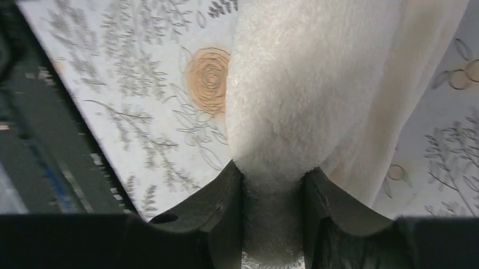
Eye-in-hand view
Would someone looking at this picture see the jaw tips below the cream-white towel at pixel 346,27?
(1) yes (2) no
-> 1
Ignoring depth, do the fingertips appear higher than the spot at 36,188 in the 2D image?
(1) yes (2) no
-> 1
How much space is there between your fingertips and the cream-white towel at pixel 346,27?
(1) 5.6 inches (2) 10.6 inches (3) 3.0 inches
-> 3
